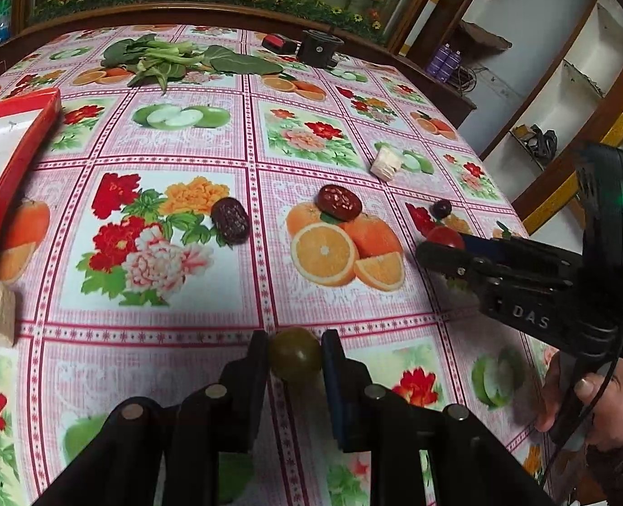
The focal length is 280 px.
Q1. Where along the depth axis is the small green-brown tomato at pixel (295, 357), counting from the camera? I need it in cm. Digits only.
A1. 10.7

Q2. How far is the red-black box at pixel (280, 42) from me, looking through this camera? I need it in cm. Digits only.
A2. 37.4

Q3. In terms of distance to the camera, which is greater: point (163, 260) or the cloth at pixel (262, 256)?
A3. cloth at pixel (262, 256)

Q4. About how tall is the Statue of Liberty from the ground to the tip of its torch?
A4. It is about 93 meters tall, including its pedestal.

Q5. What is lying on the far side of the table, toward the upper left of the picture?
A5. It is a bunch of leafy green vegetables.

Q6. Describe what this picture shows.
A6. Two black grippers, one of them held by a hand at the right, work over a table with a fruit-and-flower patterned cloth and small food items scattered on it.

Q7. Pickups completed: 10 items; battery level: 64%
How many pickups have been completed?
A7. 10 items

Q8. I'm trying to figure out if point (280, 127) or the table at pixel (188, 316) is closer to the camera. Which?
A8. table at pixel (188, 316)

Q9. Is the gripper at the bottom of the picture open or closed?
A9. Closed around an object

